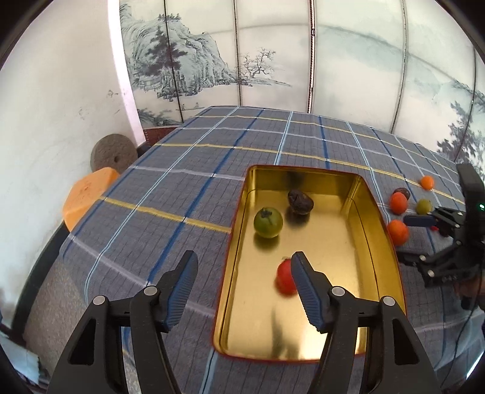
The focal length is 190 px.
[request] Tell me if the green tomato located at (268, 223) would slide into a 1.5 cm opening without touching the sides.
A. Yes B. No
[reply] B.
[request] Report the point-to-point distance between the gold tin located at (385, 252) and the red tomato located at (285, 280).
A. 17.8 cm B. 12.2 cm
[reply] B.
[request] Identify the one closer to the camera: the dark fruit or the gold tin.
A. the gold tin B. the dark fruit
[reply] A.
